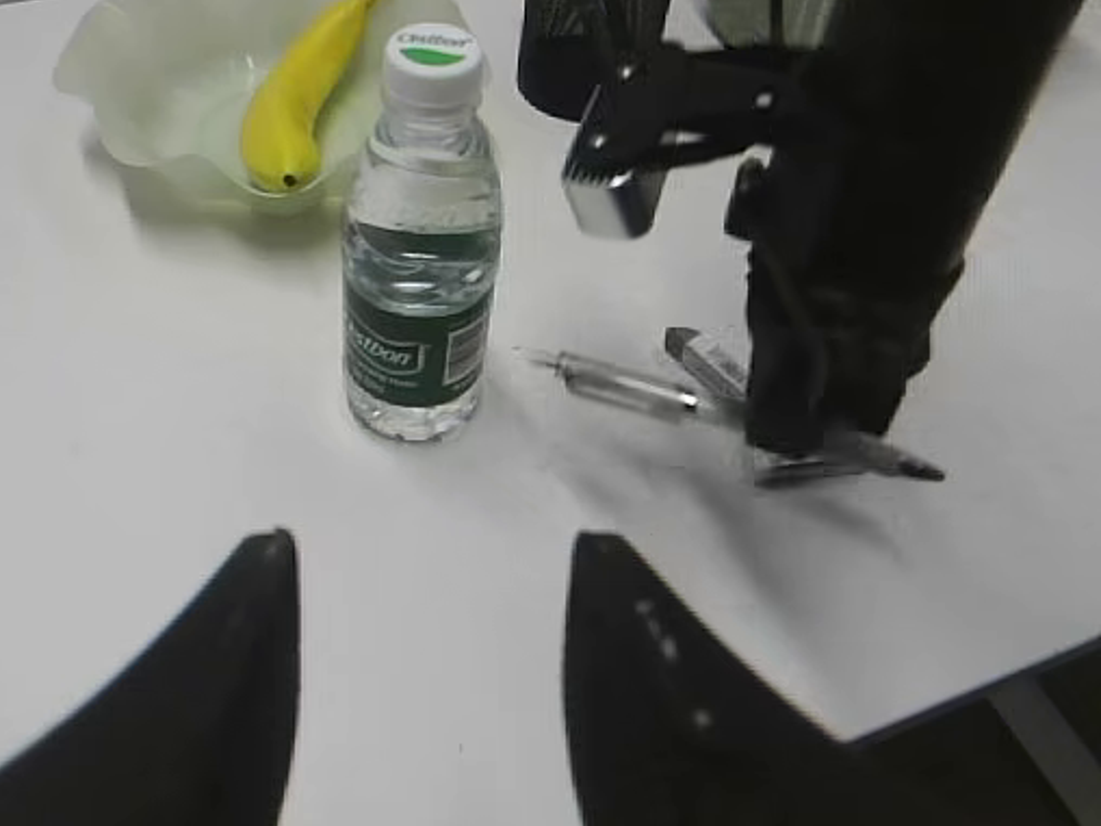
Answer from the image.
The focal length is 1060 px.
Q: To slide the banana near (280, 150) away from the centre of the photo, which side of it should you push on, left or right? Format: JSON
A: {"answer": "right"}
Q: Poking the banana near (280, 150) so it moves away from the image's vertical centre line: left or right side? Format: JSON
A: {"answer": "right"}
